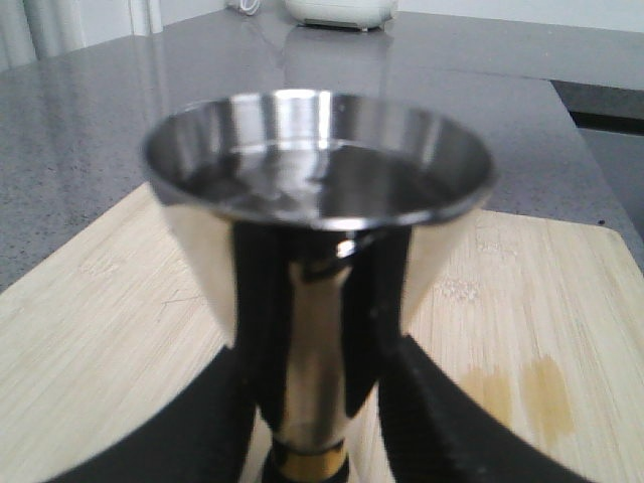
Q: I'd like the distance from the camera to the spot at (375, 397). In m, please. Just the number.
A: 0.169
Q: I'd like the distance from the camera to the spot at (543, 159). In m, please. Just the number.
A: 0.422
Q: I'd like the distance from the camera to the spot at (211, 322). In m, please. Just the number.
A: 0.199
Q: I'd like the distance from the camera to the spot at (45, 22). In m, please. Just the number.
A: 0.639
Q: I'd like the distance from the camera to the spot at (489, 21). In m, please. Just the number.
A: 1.136
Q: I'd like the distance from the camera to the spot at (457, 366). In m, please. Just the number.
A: 0.185
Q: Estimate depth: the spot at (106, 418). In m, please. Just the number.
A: 0.159
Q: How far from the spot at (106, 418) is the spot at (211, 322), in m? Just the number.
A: 0.052
